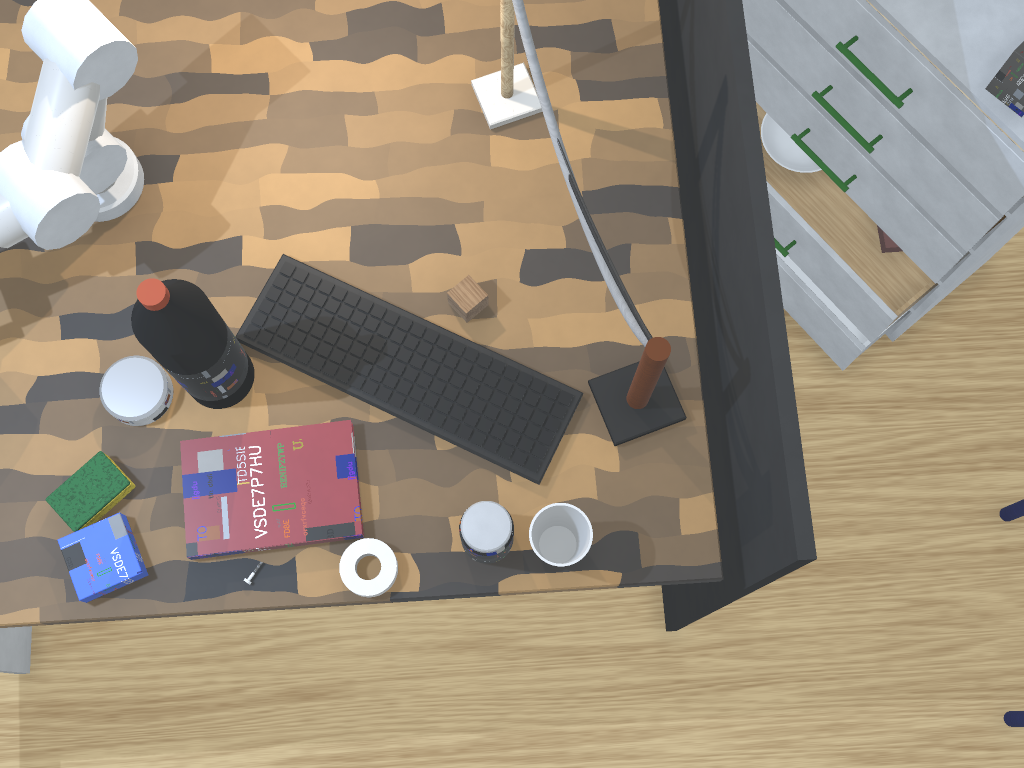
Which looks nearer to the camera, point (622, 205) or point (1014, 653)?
point (622, 205)

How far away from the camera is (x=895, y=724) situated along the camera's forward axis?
2180mm

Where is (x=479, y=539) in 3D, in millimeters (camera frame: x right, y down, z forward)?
(-38, 180, 1374)

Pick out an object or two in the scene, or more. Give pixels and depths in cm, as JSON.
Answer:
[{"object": "box", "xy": [102, 557], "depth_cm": 143.3}, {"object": "can", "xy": [136, 390], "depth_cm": 148.3}]

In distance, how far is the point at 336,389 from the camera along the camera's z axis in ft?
4.990

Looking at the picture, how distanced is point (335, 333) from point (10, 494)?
1.473 feet

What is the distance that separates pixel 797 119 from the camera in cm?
210.2

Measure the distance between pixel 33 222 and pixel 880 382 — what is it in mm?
1640

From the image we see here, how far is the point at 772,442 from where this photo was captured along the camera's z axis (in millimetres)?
1305

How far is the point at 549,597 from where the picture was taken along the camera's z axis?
223.8 cm

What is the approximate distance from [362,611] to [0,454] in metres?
0.885

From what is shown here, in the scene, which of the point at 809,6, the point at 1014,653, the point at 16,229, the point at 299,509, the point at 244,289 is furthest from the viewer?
the point at 1014,653

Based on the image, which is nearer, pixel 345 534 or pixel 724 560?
pixel 345 534

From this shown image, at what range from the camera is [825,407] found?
92.22 inches

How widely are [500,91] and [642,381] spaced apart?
0.490 metres

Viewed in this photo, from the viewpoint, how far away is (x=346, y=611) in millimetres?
2228

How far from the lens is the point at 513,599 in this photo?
2237mm

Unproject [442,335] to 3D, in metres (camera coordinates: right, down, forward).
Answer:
(-0.089, -0.062, 1.524)
